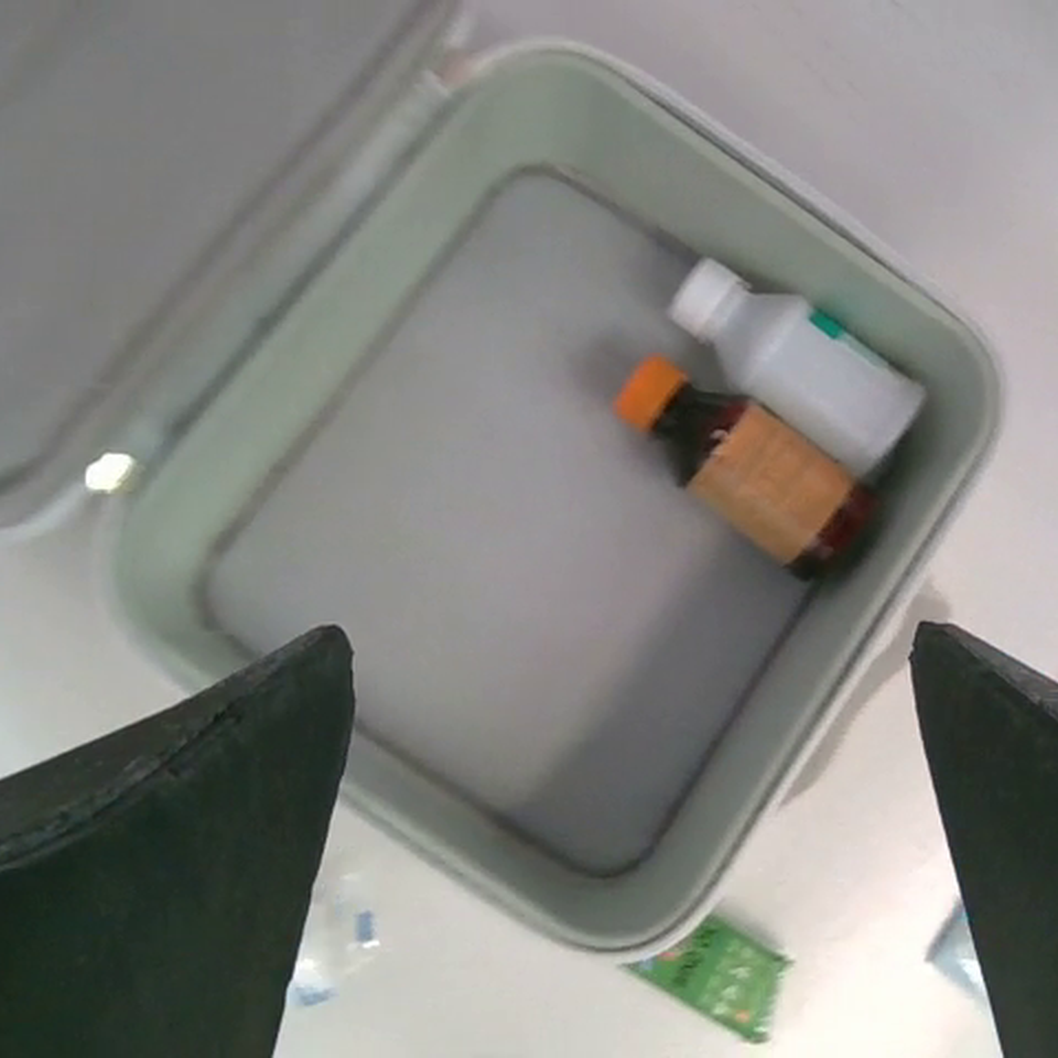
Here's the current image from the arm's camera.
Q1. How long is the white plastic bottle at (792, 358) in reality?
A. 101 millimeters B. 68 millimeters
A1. A. 101 millimeters

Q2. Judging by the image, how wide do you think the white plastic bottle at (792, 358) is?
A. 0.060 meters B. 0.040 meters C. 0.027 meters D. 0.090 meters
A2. B. 0.040 meters

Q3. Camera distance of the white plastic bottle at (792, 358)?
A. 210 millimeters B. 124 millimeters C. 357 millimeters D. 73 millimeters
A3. C. 357 millimeters

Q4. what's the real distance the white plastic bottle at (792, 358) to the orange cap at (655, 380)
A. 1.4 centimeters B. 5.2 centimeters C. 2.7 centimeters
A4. B. 5.2 centimeters

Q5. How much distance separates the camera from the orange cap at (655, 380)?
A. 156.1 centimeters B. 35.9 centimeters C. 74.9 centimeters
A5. B. 35.9 centimeters

